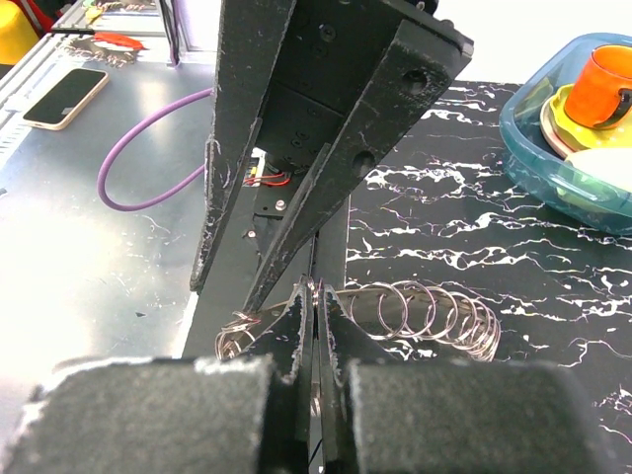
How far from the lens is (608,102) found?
52.3cm

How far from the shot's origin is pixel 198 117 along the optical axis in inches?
24.27

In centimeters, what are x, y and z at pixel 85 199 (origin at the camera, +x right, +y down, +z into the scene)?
(-31.6, -5.6, 51.7)

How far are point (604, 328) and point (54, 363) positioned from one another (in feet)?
1.895

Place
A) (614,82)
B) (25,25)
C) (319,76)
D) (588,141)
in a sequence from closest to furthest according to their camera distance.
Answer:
(319,76) < (614,82) < (588,141) < (25,25)

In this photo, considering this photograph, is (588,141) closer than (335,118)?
No

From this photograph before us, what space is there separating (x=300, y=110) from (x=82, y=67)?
737mm

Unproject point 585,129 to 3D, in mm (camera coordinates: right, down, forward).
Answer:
(391, -164, 563)

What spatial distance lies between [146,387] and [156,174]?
1.854 ft

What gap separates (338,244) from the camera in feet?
1.571

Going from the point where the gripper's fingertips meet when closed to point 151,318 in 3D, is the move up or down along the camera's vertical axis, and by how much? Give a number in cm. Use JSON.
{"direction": "down", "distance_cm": 6.4}

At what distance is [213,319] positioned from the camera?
41.5cm

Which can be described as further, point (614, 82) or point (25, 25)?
point (25, 25)

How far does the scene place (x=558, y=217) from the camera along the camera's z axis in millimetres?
499

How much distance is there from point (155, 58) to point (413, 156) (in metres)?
0.517

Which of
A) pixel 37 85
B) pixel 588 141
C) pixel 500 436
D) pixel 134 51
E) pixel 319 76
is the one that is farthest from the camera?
pixel 134 51

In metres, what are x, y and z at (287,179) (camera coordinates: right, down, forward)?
(-0.043, -0.084, 0.525)

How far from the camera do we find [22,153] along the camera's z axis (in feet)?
1.868

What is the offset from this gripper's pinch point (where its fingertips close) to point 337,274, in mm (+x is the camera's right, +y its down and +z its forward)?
(22, 19, 305)

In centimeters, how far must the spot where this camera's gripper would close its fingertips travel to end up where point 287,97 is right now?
7.9

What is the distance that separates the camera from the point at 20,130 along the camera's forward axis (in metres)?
0.599

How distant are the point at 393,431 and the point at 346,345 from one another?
0.053 metres

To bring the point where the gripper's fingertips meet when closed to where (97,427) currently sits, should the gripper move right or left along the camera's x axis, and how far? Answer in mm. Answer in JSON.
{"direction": "left", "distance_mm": 16}

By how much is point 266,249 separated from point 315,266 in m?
0.063

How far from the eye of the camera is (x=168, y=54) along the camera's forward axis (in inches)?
28.48

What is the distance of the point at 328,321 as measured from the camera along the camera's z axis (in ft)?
0.340
